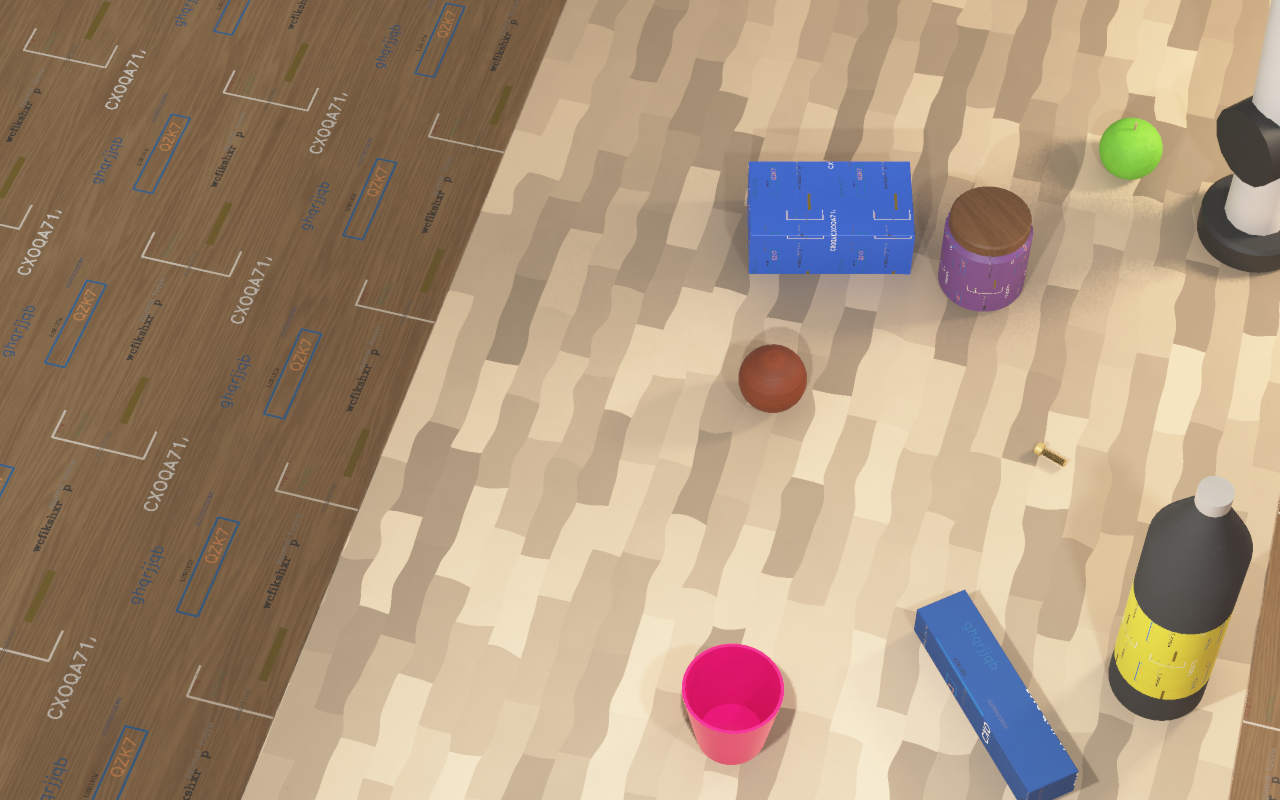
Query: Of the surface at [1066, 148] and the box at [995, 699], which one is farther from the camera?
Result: the surface at [1066, 148]
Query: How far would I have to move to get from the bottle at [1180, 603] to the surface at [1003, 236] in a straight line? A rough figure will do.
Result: Roughly 0.5 metres.
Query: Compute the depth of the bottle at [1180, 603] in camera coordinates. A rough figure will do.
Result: It's 2.2 metres away.
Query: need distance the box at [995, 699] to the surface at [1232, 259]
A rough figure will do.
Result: Roughly 0.6 metres in a straight line.
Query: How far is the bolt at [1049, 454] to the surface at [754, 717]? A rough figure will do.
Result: ~0.4 metres
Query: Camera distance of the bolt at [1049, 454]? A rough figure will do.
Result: 2.5 metres or so.
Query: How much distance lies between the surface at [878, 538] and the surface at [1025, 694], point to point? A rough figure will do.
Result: approx 0.2 metres
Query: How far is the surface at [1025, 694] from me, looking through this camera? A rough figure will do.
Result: I'd say 2.3 metres.
